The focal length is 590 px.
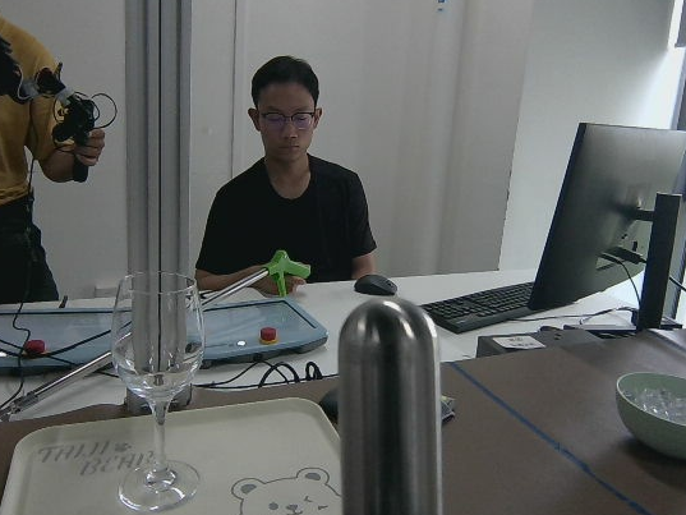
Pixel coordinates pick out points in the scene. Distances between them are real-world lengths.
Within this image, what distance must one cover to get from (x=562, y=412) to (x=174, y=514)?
471 millimetres

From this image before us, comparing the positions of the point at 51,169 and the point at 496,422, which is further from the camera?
the point at 51,169

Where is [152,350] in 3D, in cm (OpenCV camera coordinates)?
(-15.8, 7.7, 49.7)

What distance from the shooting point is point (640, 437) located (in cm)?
65.4

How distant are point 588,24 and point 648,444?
6.873 ft

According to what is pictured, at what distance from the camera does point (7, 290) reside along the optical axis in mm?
1437

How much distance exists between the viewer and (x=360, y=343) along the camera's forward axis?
0.124m

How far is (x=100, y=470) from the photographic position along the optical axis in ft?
1.853

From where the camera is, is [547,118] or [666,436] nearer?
[666,436]

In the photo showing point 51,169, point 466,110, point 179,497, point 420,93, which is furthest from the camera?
point 420,93

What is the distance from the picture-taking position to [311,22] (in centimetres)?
257.9

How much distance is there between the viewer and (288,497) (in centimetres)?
54.4

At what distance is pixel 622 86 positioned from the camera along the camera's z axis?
8.063 ft

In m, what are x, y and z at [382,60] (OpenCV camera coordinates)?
(0.184, -0.915, 2.737)

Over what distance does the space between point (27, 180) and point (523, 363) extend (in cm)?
146.0

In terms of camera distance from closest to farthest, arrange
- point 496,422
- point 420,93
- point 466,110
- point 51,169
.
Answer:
1. point 496,422
2. point 51,169
3. point 466,110
4. point 420,93

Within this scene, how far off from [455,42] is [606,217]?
168.1 centimetres

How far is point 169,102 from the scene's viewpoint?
0.597 m

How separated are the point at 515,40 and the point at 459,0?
0.355 meters

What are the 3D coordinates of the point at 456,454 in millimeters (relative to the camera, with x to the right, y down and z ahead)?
(120, 208, 632)

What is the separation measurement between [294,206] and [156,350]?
3.942ft

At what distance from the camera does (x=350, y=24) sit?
2.644 meters
